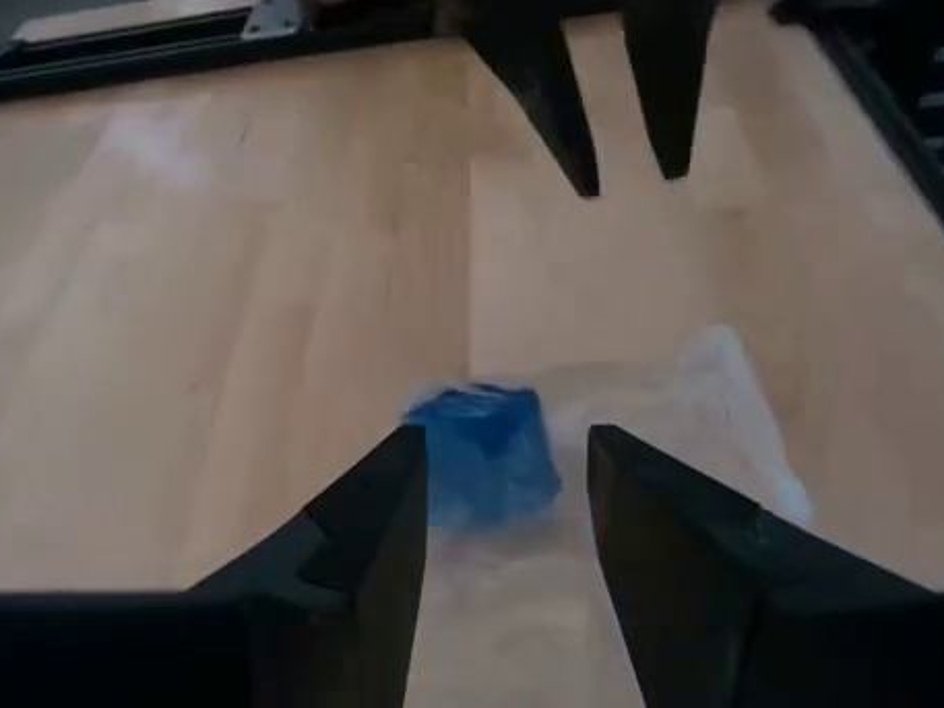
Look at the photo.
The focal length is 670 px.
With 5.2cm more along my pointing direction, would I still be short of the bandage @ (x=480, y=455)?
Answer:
yes
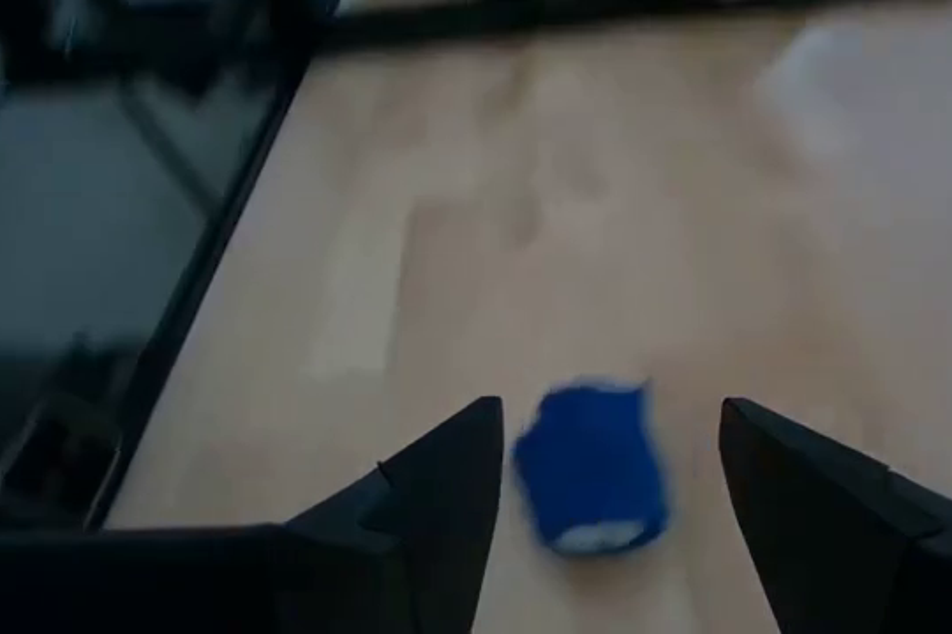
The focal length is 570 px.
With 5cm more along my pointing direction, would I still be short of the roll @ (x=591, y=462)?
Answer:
yes
